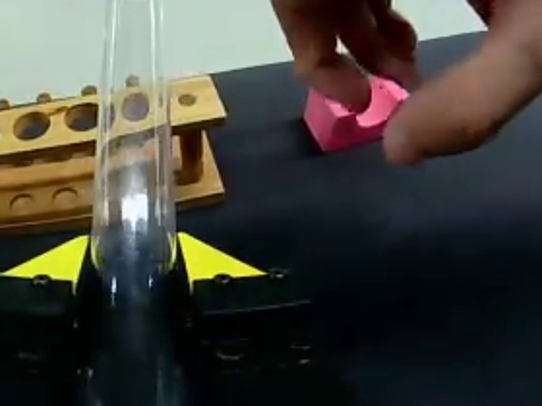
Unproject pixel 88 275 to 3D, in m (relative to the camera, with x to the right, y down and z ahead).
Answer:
(-0.043, 0.019, 0.092)

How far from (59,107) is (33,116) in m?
0.016

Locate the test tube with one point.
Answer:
[134,144]

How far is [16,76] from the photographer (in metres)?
1.395

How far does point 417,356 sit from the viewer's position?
234 millimetres

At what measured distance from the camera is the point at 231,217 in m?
0.274

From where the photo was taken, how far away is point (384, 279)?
261 mm

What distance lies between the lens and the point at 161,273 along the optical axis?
0.098 m

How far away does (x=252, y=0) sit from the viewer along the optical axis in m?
1.920

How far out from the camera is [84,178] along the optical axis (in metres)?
0.257

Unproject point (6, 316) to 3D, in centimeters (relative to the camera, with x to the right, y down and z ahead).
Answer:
(-4.8, 2.5, 6.6)

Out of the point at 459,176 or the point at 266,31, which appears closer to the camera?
the point at 459,176

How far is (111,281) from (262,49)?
1.731 metres

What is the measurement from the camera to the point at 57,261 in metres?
0.088

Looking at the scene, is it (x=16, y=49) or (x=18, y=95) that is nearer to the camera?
(x=18, y=95)

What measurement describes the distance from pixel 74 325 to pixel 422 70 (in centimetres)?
40.6

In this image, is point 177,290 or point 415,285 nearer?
point 177,290

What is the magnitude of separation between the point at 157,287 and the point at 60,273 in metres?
0.023
